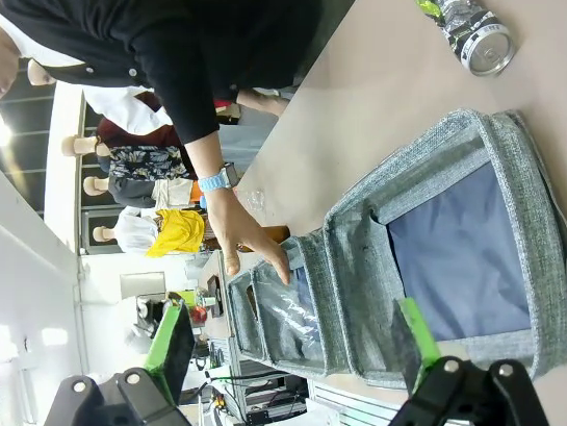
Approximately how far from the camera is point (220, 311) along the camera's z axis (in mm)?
2620

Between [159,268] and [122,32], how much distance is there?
538.7 centimetres

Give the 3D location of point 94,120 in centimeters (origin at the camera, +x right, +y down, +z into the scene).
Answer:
(-333.3, -163.0, 592.2)

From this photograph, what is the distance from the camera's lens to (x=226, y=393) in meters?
2.512

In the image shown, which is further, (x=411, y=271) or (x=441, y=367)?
(x=411, y=271)

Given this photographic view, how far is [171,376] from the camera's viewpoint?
112 mm

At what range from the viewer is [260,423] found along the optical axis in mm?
2298

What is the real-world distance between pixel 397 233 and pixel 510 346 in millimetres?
208

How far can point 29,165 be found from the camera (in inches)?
202.59

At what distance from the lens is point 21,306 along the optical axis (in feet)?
9.687

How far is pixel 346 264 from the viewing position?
492mm

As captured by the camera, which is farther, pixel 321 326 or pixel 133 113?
pixel 133 113

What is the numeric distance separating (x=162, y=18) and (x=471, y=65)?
398 millimetres

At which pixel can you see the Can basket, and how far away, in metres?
(541, 194), 0.233 metres

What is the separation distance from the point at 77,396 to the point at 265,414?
104.23 inches

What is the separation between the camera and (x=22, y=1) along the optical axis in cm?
43.1

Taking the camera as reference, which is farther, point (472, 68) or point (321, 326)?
point (321, 326)

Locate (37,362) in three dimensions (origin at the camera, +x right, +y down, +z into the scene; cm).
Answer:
(-251.9, 154.2, 306.9)
